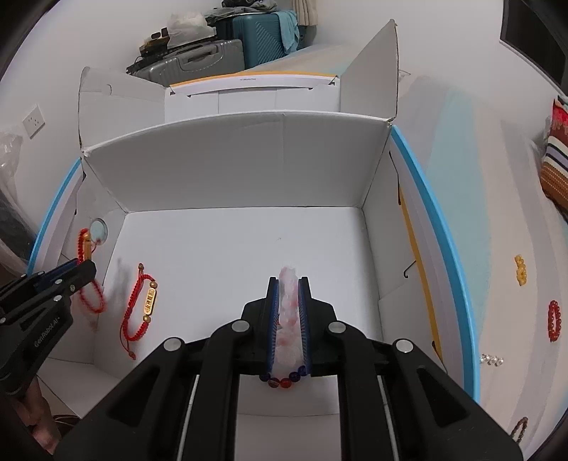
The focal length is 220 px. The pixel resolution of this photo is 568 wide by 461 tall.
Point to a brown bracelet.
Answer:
[519,427]

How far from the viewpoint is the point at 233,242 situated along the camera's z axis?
230 millimetres

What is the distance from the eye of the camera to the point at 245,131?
0.555 ft

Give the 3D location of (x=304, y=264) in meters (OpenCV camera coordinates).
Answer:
(0.014, 0.033, 0.216)

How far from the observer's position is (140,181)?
0.680 ft

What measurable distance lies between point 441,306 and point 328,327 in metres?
0.074

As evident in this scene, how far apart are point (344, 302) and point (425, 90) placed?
2.883 feet

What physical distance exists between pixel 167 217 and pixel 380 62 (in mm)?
309

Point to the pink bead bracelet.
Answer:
(289,302)

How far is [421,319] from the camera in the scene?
0.383ft

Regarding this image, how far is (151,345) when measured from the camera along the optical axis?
6.53 inches

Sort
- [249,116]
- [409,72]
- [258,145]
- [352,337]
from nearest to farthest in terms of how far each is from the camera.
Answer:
[352,337] → [249,116] → [258,145] → [409,72]

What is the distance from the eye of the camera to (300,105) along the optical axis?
348mm

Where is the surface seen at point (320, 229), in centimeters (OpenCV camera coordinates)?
(3.3, -0.2, 23.8)

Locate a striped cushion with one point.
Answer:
(555, 166)

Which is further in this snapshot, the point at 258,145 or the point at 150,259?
the point at 150,259

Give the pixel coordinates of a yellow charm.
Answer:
[519,269]

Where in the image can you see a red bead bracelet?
(553, 321)

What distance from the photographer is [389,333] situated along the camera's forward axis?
162mm

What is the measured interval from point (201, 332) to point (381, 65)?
0.321m

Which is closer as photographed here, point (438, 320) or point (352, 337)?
point (352, 337)

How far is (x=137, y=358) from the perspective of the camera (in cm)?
15.6
